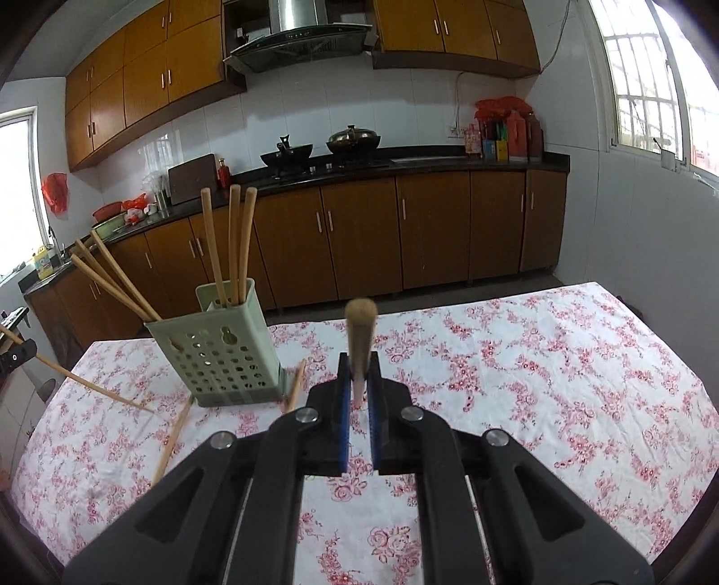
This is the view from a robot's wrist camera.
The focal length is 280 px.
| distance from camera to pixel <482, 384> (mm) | 300 |
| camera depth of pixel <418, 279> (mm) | 1585 |
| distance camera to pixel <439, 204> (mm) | 1364 |
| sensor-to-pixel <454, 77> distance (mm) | 1438 |
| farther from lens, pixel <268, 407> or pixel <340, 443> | pixel <268, 407> |
